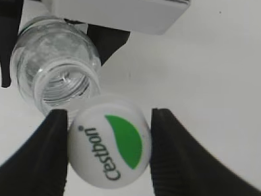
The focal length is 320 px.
From the camera's point of view, which is nearer: the spot at pixel (116, 0) or the spot at pixel (99, 109)?
Answer:
spot at pixel (99, 109)
Estimate how far from the lens the cap at (110, 143) is. Give it in cm.
Answer:
10.6
depth from camera for the spot at pixel (76, 195)
Give it in cm.
Answer:
34.8
Range to the spot at pixel (250, 103)? Give it in cm.
Answer:
38.3
Is the spot at pixel (39, 60) in front of the spot at pixel (28, 108), as seen from the camera? (Y/N)
Answer:
Y
